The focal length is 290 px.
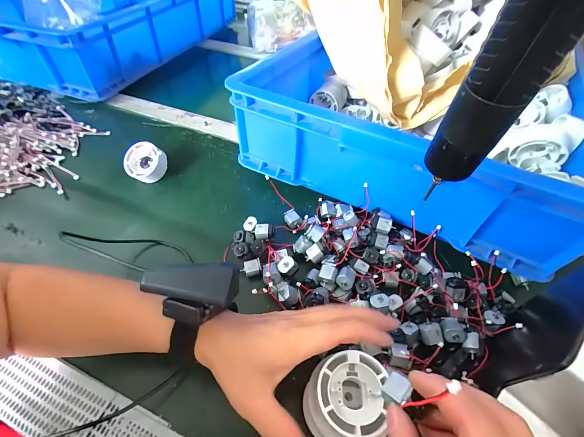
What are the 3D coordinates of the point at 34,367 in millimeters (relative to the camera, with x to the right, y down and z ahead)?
(-246, 143, 277)

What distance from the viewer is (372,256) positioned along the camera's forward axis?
1.108 feet

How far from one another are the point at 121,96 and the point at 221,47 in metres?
0.346

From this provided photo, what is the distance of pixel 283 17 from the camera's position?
2.616ft

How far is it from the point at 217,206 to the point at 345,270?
20.6 centimetres

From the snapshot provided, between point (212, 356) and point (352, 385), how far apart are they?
0.370ft

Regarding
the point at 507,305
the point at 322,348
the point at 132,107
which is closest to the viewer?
the point at 322,348

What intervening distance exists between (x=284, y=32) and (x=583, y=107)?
2.044 ft

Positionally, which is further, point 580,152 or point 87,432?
point 580,152

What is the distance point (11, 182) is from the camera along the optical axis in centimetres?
41.8

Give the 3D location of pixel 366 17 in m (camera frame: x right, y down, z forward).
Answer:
(0.207, -0.556, 0.799)

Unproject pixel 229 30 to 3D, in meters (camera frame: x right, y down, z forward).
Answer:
(-0.203, -0.610, 0.937)

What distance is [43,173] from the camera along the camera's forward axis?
436mm

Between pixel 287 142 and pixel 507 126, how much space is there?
24.2cm

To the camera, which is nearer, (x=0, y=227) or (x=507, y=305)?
(x=507, y=305)

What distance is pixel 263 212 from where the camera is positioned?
407 millimetres

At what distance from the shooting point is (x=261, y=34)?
2.444 feet

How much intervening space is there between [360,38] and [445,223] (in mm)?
778

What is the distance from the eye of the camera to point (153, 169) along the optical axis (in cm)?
41.7

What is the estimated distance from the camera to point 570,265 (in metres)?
0.282

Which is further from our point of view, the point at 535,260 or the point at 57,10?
the point at 57,10

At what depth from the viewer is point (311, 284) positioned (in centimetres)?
32.4

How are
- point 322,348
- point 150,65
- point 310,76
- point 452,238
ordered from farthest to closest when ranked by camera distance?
point 150,65, point 310,76, point 452,238, point 322,348
